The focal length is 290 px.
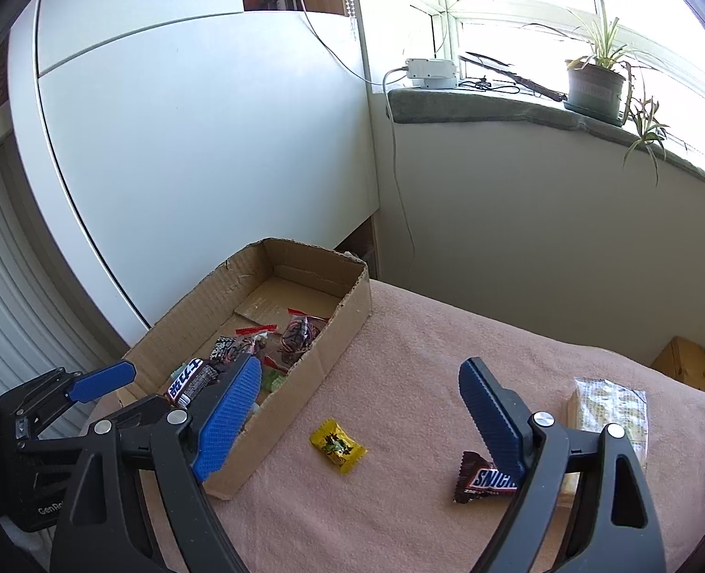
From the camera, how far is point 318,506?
6.85 inches

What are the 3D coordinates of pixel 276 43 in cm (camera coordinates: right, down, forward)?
(-12.8, -39.7, 33.1)

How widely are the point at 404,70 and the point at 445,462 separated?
27.80 inches

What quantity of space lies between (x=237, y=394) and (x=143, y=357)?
24.5cm

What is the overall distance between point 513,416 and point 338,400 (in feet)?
0.642

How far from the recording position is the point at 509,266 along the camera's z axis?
2.026 ft

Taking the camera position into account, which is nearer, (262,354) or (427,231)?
(262,354)

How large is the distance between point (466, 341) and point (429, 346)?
0.039 meters

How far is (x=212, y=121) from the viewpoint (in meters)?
0.315

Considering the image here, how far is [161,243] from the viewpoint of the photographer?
317 millimetres

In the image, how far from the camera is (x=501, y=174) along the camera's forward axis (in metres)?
0.511

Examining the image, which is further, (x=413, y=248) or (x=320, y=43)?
(x=413, y=248)

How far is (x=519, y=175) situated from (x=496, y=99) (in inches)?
6.52

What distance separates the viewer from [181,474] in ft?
0.158

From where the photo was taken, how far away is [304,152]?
483 mm

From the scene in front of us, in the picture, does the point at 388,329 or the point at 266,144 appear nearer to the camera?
the point at 388,329

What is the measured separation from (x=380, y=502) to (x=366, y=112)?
0.709 m

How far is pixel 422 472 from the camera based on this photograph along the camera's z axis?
0.608ft

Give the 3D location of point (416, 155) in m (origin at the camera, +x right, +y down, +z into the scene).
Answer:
(0.147, -0.299, 0.600)

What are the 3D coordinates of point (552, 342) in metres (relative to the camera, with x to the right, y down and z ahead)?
(0.214, 0.061, 0.249)

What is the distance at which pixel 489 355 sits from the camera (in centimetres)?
25.3

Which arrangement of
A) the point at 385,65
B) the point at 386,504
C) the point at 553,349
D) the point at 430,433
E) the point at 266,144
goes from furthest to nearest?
the point at 385,65 > the point at 266,144 > the point at 553,349 > the point at 430,433 > the point at 386,504

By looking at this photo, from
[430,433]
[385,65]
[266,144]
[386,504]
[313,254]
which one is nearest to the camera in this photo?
[386,504]
